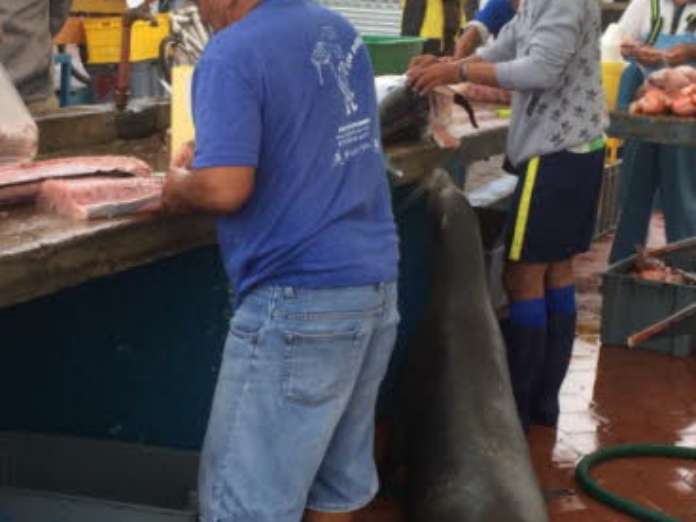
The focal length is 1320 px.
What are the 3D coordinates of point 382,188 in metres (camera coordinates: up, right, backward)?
(0.20, 0.09, -3.59)

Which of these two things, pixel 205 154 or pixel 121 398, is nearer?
pixel 205 154

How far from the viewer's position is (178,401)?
15.1 ft

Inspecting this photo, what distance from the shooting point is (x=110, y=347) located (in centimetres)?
462

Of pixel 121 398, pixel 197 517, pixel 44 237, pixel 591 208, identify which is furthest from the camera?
pixel 591 208

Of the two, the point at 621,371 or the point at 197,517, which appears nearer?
the point at 197,517

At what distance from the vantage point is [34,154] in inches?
168

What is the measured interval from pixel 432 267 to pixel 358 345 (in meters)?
1.92

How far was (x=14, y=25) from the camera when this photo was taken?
5.06m

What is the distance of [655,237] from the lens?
1013 centimetres

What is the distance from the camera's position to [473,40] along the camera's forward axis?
7.03 metres

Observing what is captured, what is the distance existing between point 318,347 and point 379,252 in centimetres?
30

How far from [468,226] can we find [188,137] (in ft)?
5.55

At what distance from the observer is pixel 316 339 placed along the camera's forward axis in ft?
11.3

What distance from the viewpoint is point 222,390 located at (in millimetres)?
3504

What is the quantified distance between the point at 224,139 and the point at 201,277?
1400mm

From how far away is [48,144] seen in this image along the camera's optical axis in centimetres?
465

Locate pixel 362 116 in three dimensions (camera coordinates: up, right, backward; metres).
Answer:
(0.38, 0.04, -3.49)

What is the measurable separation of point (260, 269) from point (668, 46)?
5.06m

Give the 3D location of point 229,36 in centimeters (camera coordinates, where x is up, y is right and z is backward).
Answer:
(55, -29, -324)

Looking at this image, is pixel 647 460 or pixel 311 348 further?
pixel 647 460

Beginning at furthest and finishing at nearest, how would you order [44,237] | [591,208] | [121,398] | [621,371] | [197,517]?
[621,371] > [591,208] > [121,398] > [197,517] > [44,237]

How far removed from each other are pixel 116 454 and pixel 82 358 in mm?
459
